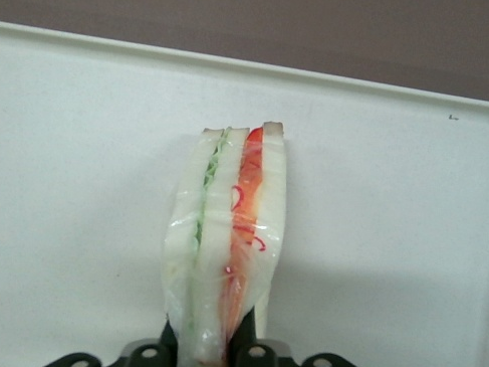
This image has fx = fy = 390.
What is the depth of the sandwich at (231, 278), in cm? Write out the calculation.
True size ~ 4.0 cm
Opposite edges: (164, 266), (270, 286)
Size in pixels = sqrt((270 - 164)**2 + (286 - 266)**2) = 108 px
Depth = focal length * true size / size in pixels = 390 * 4.0 / 108 = 14.4 cm
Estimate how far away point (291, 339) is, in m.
0.240
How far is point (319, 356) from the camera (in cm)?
11.2
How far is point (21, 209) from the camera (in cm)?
23.3
